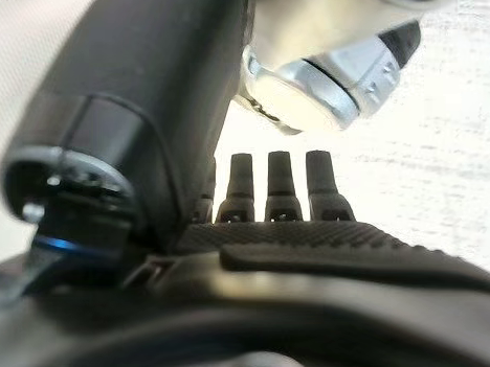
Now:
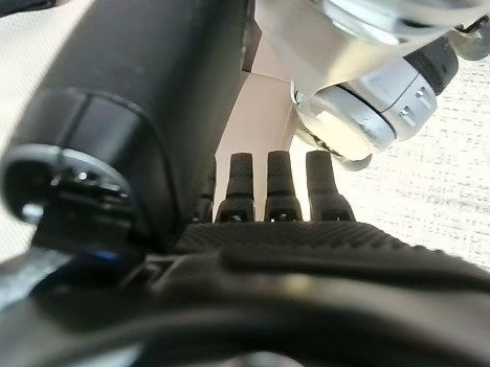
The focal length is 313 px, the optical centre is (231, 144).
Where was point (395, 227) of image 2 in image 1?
hidden
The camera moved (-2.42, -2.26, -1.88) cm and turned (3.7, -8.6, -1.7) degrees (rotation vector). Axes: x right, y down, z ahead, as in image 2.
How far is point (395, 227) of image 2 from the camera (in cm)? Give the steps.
Same point in image 1: hidden, so can't triangulate
Depth by eye ≈ 48.9 cm
